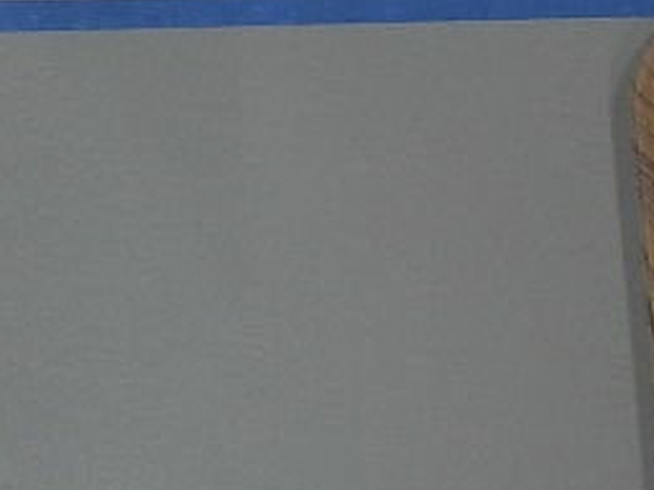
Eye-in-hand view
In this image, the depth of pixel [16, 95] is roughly 380 mm.
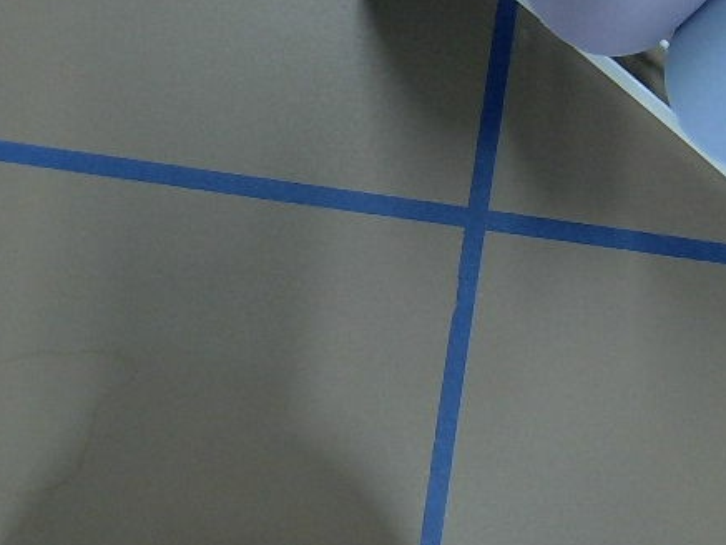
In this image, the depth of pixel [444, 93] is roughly 378 mm.
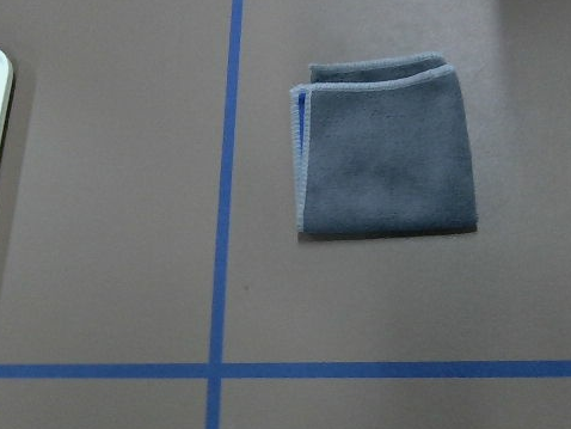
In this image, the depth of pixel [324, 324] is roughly 379 mm.
